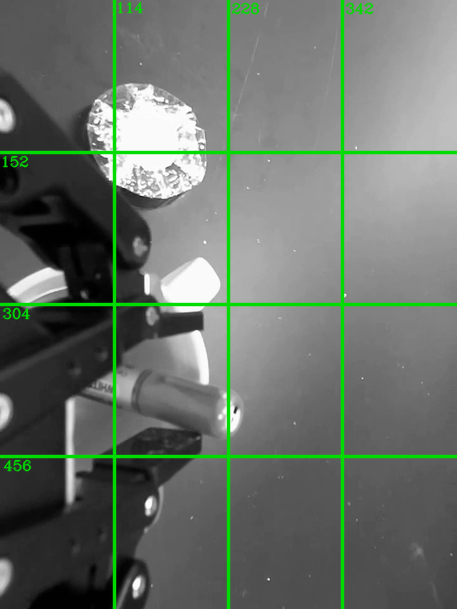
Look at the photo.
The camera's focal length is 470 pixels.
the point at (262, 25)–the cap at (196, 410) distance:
306 mm
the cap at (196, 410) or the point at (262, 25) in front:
the cap at (196, 410)
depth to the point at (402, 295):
369 mm
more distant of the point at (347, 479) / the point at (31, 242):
the point at (347, 479)
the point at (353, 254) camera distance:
352 mm
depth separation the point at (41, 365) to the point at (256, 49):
260 mm
